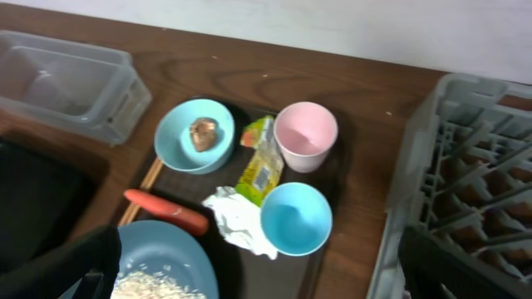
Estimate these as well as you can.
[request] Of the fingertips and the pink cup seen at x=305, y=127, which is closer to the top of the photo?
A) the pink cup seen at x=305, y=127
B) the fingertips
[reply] A
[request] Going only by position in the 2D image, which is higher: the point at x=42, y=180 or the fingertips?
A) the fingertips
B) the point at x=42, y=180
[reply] B
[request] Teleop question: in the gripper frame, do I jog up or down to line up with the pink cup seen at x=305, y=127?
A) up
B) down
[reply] B
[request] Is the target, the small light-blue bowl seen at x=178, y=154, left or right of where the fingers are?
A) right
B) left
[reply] B
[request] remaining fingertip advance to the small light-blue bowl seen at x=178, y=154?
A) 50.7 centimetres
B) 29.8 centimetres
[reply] B
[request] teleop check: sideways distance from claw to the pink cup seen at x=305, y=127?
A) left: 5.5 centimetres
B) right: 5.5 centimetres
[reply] B
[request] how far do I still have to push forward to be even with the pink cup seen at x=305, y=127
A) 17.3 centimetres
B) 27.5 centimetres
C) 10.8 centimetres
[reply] B
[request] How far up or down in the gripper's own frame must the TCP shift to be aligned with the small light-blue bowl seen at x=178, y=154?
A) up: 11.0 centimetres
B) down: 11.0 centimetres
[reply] B
